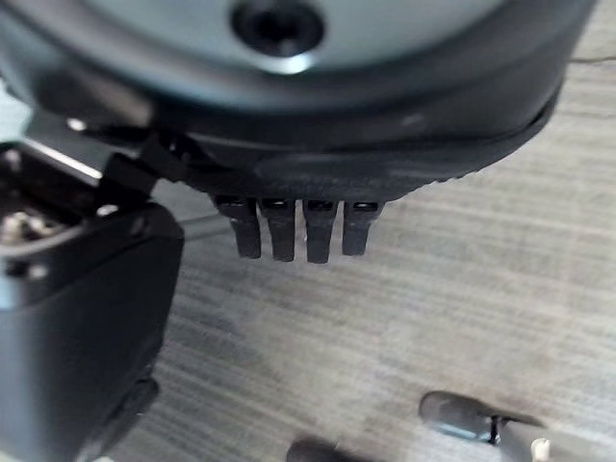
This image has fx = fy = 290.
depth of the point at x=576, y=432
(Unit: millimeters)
approximately 472 millimeters

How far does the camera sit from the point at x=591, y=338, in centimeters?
approximately 48.5 centimeters

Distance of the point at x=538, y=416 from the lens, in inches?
approximately 19.3 inches

